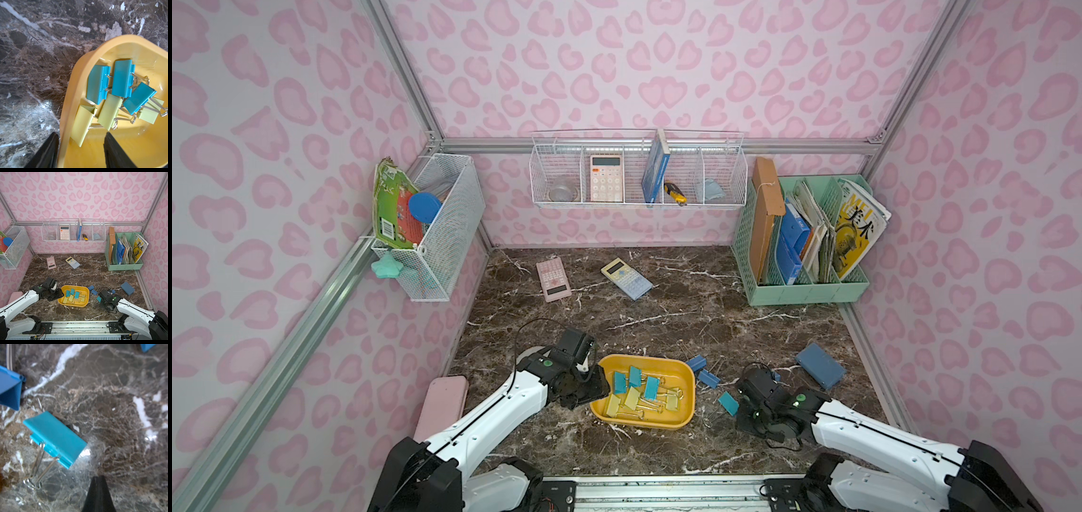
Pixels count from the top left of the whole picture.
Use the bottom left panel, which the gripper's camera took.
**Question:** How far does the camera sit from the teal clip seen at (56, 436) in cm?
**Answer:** 8.4 cm.

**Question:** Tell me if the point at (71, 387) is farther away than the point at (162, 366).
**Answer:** Yes.

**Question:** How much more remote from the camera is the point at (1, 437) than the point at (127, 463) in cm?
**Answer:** 4.3 cm.

